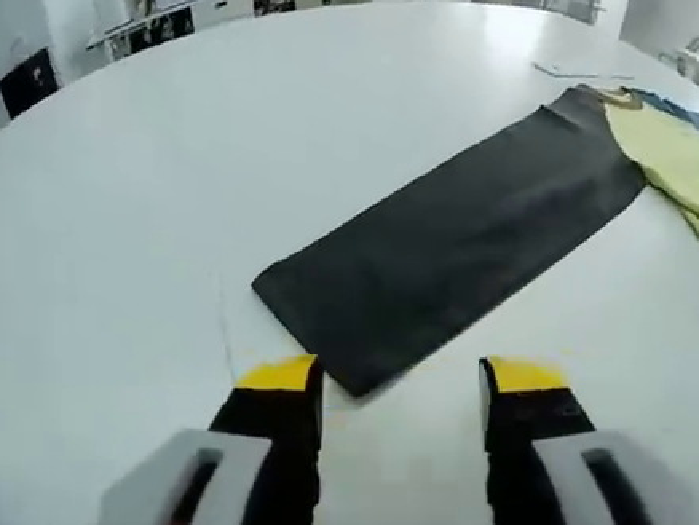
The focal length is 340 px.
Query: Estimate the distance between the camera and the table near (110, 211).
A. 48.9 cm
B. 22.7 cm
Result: B
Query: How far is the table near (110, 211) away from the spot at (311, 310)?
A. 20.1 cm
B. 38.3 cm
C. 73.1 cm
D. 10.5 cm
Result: A
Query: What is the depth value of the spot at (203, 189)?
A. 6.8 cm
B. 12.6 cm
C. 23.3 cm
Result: C
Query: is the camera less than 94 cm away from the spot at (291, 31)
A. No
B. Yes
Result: B
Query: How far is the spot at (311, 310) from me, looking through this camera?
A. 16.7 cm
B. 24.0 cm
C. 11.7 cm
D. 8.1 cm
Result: A
